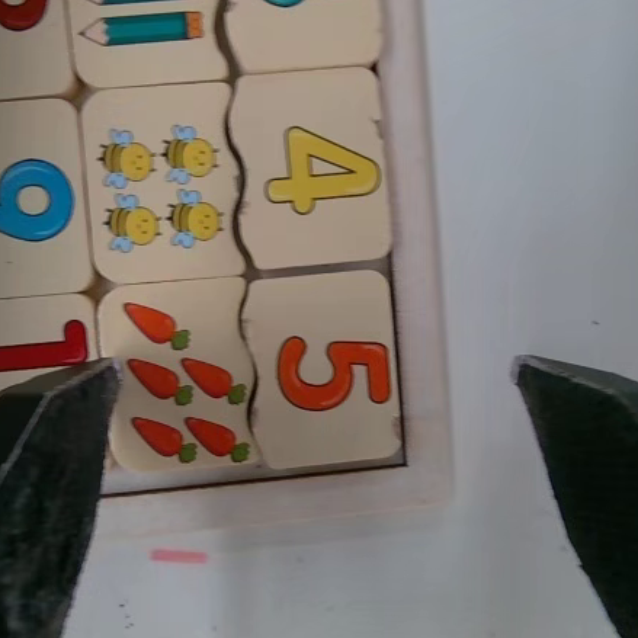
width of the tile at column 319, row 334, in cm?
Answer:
2.7 centimetres.
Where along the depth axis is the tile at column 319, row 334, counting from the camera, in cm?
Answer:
10.8 centimetres.
